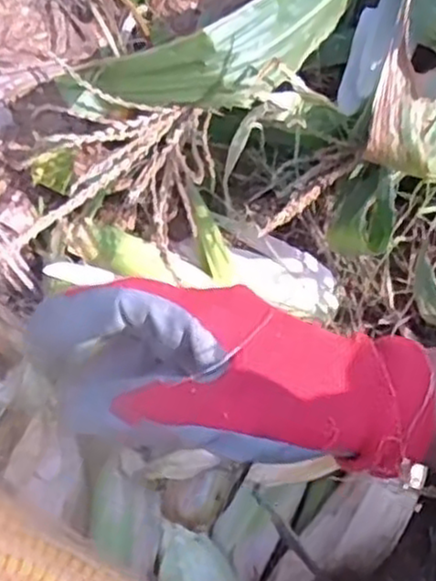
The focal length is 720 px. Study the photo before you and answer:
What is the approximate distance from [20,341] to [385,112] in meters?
0.463

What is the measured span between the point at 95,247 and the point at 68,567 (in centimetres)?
61.5

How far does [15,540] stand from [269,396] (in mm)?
119

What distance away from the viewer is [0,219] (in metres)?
0.930

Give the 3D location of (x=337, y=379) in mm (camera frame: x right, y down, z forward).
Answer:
(46, 34, 279)

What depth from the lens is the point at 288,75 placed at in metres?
0.787

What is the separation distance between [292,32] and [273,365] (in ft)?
2.025

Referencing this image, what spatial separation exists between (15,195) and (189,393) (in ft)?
2.530

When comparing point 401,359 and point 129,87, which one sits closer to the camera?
point 401,359

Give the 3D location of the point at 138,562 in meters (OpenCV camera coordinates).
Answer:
(-0.071, 0.245, 0.655)

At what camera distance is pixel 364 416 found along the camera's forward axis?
278 millimetres

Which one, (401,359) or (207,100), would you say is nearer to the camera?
(401,359)

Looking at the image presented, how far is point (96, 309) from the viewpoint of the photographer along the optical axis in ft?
1.002

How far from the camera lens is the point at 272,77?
2.585 ft

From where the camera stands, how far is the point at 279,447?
0.275m

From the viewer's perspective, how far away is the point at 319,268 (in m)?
0.836

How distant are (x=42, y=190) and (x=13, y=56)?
0.884 ft

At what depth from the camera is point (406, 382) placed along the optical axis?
283mm

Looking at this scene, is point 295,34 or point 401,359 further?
point 295,34

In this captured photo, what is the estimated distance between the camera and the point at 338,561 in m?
0.649

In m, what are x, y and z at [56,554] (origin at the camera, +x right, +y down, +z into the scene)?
(-0.066, 0.108, 0.298)
